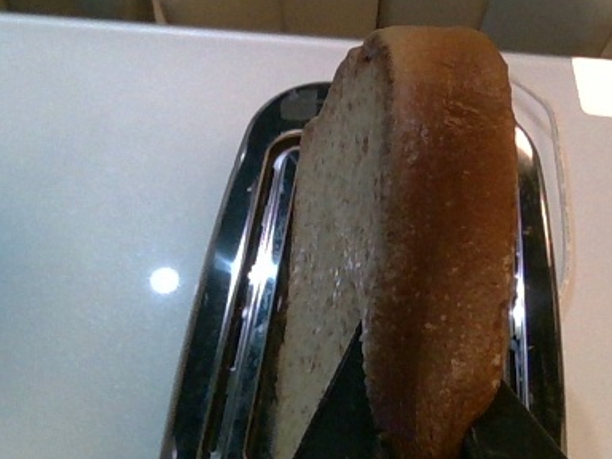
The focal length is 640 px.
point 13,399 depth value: 44.5 cm
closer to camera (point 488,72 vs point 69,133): point 488,72
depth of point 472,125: 7.8 cm
